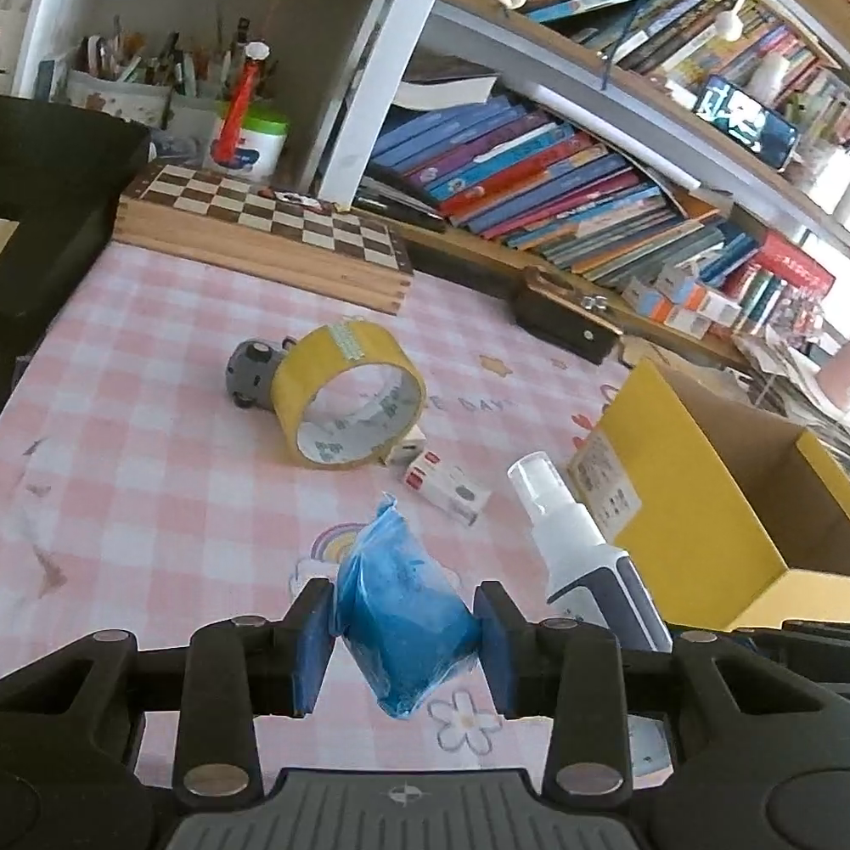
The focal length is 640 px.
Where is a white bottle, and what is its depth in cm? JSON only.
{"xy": [592, 576], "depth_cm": 19.2}
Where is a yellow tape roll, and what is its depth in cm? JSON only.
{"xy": [361, 437], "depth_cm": 41.1}
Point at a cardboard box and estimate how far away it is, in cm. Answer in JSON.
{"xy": [743, 526], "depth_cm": 32.6}
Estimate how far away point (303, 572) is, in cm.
32.5
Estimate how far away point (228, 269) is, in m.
0.55
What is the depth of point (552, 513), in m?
0.21
